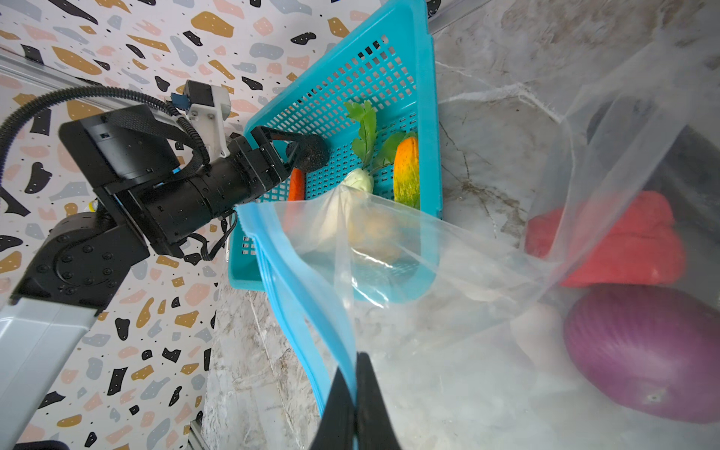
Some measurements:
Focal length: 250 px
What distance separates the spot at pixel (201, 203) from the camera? 27.0 centimeters
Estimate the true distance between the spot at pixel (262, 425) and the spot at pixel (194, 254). 45.2 centimeters
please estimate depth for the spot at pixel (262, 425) 45.5 centimeters
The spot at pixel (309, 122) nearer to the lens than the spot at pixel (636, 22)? nope
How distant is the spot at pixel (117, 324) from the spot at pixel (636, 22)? 93.7 centimeters
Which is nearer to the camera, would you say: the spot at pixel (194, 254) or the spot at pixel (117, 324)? the spot at pixel (117, 324)
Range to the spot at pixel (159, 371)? 63.2 centimeters
